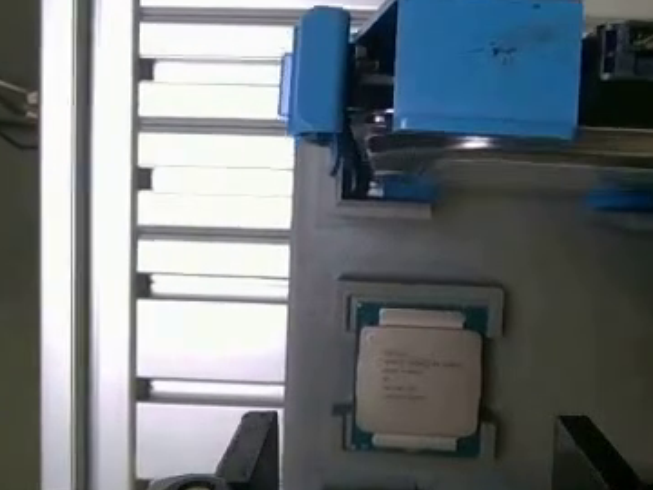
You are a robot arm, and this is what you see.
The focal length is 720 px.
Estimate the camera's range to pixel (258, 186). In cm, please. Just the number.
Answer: 26.5
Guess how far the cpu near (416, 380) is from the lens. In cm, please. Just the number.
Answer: 24.4
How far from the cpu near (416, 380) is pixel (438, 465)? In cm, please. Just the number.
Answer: 3.7
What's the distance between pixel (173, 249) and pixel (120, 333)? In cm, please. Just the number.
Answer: 3.8
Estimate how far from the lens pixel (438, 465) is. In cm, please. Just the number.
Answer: 25.8
